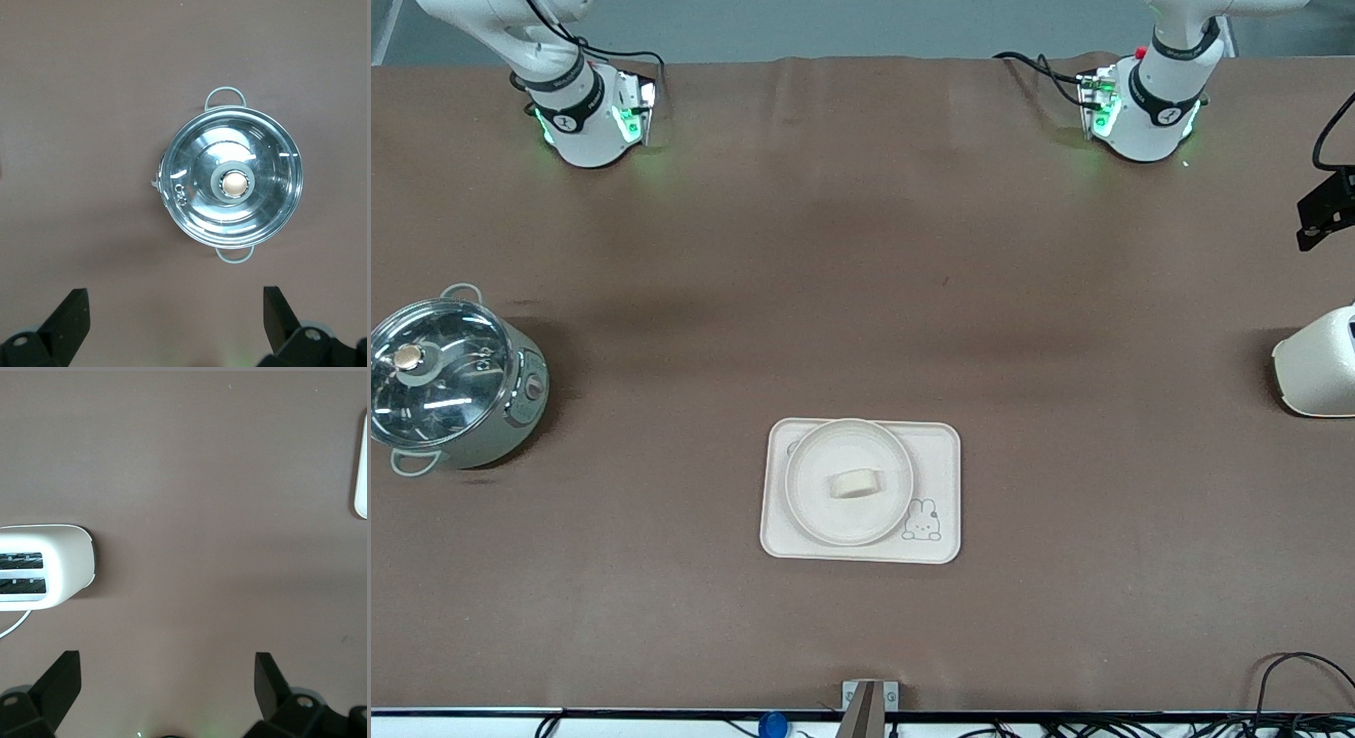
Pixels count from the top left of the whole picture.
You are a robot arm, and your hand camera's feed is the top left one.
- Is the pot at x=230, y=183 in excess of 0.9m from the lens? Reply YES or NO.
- NO.
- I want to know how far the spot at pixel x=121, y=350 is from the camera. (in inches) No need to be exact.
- 27in.
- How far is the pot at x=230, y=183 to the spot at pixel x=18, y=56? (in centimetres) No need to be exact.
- 52cm.
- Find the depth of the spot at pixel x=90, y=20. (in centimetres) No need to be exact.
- 60cm.
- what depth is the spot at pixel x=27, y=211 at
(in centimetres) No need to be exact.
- 67cm.
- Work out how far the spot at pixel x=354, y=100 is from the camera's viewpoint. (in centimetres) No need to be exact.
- 59cm.
